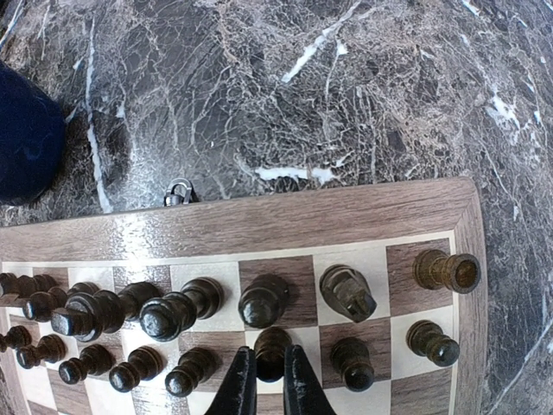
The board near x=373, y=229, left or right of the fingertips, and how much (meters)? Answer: Right 0.043 m.
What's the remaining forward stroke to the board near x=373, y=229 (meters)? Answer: 0.040 m.
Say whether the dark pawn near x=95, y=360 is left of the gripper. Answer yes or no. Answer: Yes.
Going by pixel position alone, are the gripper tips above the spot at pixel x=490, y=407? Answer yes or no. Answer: Yes.
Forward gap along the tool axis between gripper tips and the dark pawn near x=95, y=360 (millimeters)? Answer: 6 mm.
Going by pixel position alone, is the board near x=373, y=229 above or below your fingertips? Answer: Above.
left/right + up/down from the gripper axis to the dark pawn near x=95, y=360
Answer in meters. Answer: Left 0.082 m, down 0.025 m.
